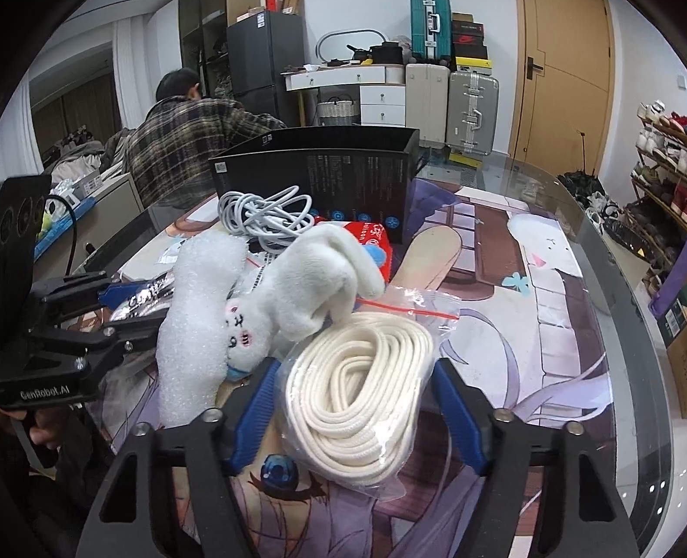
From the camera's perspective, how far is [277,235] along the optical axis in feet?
0.528

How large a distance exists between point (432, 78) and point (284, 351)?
6.444 ft

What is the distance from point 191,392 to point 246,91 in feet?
8.669

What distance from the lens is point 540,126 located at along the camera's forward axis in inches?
58.87

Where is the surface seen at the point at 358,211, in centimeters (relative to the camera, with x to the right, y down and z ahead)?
(1.1, -5.1, 19.6)

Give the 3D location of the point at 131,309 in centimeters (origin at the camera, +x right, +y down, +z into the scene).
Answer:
(-13.4, 1.6, 12.8)

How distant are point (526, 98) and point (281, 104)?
2.056 meters

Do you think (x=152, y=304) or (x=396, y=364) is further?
(x=152, y=304)

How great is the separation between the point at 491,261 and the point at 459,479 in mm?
158

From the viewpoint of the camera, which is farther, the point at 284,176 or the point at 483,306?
the point at 284,176

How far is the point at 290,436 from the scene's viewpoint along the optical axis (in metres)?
0.087

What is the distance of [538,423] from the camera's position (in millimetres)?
91

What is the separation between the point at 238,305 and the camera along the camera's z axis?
10.7cm

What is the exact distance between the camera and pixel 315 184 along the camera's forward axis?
7.56 inches

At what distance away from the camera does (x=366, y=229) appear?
7.01 inches

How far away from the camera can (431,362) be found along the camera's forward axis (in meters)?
0.106

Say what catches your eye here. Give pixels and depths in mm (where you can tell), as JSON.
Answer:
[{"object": "white plush rabbit", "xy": [300, 295], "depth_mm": 102}, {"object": "glass table", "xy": [562, 265]}, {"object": "plaid shirt", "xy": [187, 139], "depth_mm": 620}]

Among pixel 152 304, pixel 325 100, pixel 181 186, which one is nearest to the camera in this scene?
pixel 152 304
